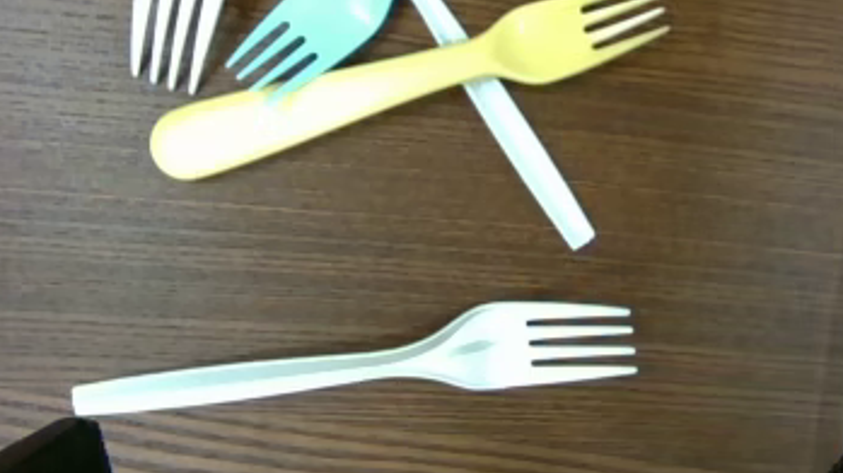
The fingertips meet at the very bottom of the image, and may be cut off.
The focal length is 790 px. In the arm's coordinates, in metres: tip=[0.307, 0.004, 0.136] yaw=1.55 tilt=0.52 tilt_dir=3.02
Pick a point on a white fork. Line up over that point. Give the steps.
White fork: pixel (481, 355)
Going straight down, the gripper lands at: (454, 319)
Offset right in the picture ≈ 0.009 m
Offset up in the picture ≈ -0.011 m
Picture right, in the arm's axes = (cos(yaw), sin(yaw)) = (cos(1.55), sin(1.55)) = (0.021, 1.000)
Picture up, in the arm's axes = (-sin(yaw), cos(yaw)) = (-1.000, 0.021)
Move = offset right × picture right + offset up × picture up = 0.009 × (0.021, 1.000) + (-0.011) × (-1.000, 0.021) = (0.011, 0.009) m
New position = tip + move = (0.307, 0.004) + (0.011, 0.009) = (0.318, 0.013) m
Distance to move = √(0.011² + 0.009²) = 0.014 m
Lined up to begin with (within 0.02 m)? 0.014 < 0.02, so yes
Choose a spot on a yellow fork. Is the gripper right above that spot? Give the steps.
Yellow fork: pixel (225, 131)
Going straight down, the gripper lands at: (454, 319)
Offset right in the picture ≈ -0.068 m
Offset up in the picture ≈ 0.056 m
Picture right, in the arm's axes = (cos(yaw), sin(yaw)) = (cos(1.55), sin(1.55)) = (0.021, 1.000)
Picture up, in the arm's axes = (-sin(yaw), cos(yaw)) = (-1.000, 0.021)
Move = offset right × picture right + offset up × picture up = -0.068 × (0.021, 1.000) + 0.056 × (-1.000, 0.021) = (-0.057, -0.067) m
New position = tip + move = (0.307, 0.004) + (-0.057, -0.067) = (0.250, -0.063) m
Distance to move = √((-0.057)² + (-0.067)²) = 0.088 m
Lined up (within 0.02 m)? 0.088 ≥ 0.02, so no
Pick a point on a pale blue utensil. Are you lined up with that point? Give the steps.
Pale blue utensil: pixel (327, 18)
Going straight down, the gripper lands at: (454, 319)
Offset right in the picture ≈ -0.039 m
Offset up in the picture ≈ 0.089 m
Picture right, in the arm's axes = (cos(yaw), sin(yaw)) = (cos(1.55), sin(1.55)) = (0.021, 1.000)
Picture up, in the arm's axes = (-sin(yaw), cos(yaw)) = (-1.000, 0.021)
Move = offset right × picture right + offset up × picture up = -0.039 × (0.021, 1.000) + 0.089 × (-1.000, 0.021) = (-0.090, -0.037) m
New position = tip + move = (0.307, 0.004) + (-0.090, -0.037) = (0.217, -0.033) m
Distance to move = √((-0.090)² + (-0.037)²) = 0.097 m
Lined up (within 0.02 m)? 0.097 ≥ 0.02, so no
